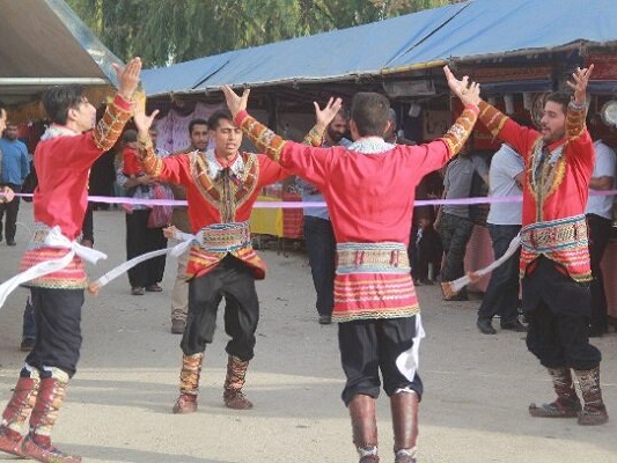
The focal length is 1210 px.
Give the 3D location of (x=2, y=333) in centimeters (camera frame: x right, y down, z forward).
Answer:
(-248, 83, 987)

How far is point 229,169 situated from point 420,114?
8.09 m

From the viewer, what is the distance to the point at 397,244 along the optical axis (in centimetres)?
535

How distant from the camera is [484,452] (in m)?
5.98

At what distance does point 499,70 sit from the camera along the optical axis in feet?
35.7

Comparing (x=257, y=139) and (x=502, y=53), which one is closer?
(x=257, y=139)

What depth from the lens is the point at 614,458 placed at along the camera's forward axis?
587 centimetres

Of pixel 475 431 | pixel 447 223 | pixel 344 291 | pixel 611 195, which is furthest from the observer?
pixel 447 223

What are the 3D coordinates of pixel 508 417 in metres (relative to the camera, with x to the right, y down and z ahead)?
(1.12, 1.04, 6.79)

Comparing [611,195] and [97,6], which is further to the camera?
[97,6]

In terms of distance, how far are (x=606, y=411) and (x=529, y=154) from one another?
1.47 m

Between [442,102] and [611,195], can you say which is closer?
[611,195]

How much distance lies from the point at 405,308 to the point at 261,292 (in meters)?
7.45

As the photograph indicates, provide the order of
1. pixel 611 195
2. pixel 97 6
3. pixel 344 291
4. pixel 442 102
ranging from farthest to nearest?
pixel 97 6
pixel 442 102
pixel 611 195
pixel 344 291

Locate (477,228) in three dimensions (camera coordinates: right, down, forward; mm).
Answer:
(1668, -29, 11985)

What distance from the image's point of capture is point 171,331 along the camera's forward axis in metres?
9.94

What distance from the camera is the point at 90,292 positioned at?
6101 mm

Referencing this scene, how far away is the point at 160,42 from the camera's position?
1049 inches

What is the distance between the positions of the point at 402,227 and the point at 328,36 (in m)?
10.3

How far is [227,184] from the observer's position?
6738 mm

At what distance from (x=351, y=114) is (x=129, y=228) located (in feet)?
23.5

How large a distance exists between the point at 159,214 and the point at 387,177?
6.92 meters

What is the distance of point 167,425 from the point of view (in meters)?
6.60
